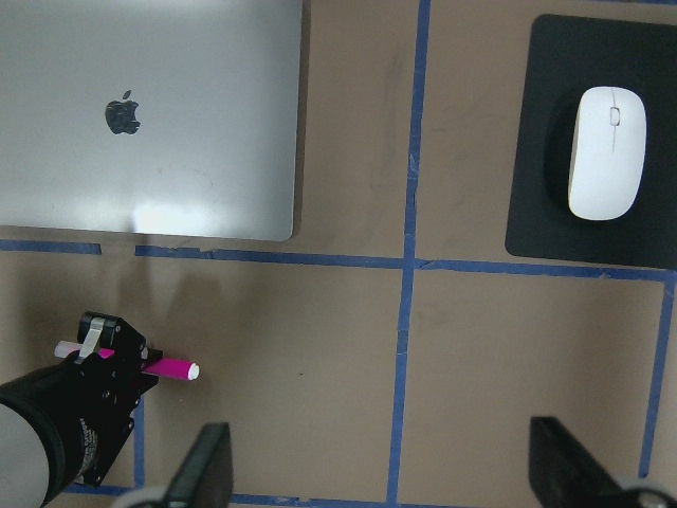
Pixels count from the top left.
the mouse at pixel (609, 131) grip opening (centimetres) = 5.9
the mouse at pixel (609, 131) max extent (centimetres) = 11.1
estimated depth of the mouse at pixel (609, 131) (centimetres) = 40.4
